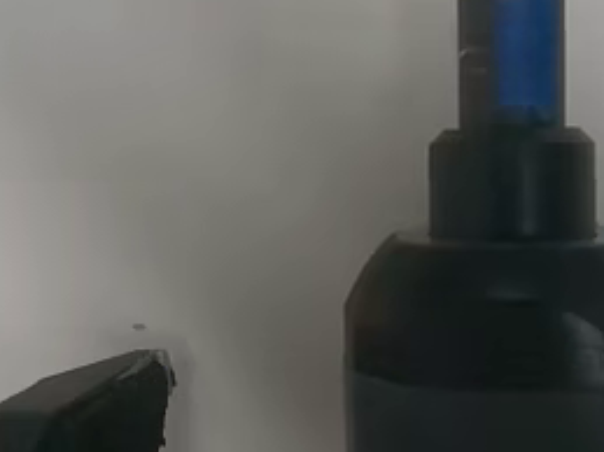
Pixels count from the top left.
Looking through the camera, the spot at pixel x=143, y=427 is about 9.5 centimeters away.
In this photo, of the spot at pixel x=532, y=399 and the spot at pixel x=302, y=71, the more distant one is the spot at pixel x=302, y=71.
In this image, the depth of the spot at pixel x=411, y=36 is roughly 10.5 centimeters.
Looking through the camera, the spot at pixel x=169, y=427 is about 11.6 centimeters away.
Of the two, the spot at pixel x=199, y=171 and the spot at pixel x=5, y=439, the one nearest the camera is the spot at pixel x=5, y=439.
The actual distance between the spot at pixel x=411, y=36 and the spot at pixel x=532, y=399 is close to 4.7 centimeters.
